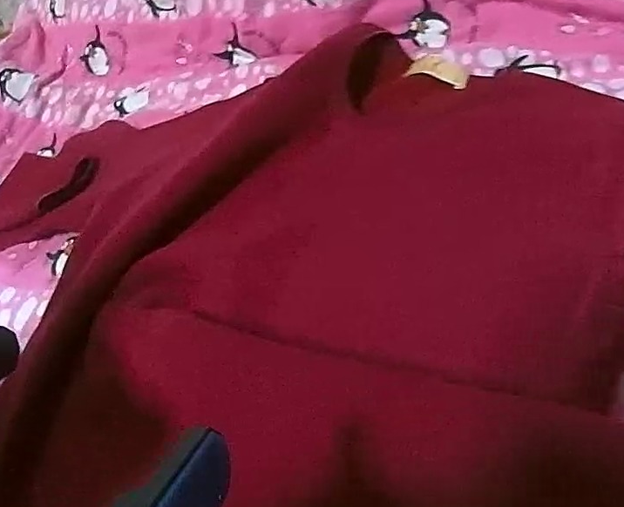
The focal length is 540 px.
Is the separation between the surface at x=37, y=350 and the camera under 0.16 m? (yes/no)

No

Distance from camera: which is greater, the surface at x=396, y=338 or the surface at x=552, y=477?

My answer is the surface at x=396, y=338.

I'm trying to figure out if the surface at x=439, y=145 or the surface at x=108, y=159 is closer to the camera. Which?

The closer one is the surface at x=439, y=145.

Camera-to-surface at x=82, y=22 range in meters?

0.554 m from the camera.

Can you tell how far the surface at x=105, y=212 is from the camera in meters?

Maybe 0.323 m.

Say how far the surface at x=108, y=159 is from the surface at x=82, y=22. (Unit: meters)

Roughly 0.286 m.

